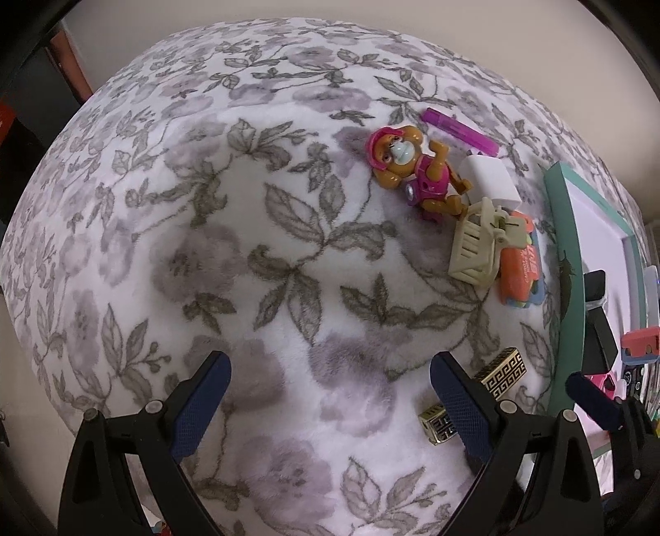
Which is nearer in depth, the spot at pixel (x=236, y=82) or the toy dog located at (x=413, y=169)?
That's the toy dog located at (x=413, y=169).

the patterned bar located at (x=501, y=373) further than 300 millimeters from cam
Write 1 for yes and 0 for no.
0

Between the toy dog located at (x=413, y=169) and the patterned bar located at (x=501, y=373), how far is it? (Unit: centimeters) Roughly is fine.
Roughly 14 centimeters.

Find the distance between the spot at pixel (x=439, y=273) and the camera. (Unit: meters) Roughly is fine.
Somewhere near 0.15 meters.

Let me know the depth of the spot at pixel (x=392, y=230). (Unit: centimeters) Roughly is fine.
16 centimeters or so.

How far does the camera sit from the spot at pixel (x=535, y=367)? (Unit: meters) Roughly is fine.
That's 0.14 meters.

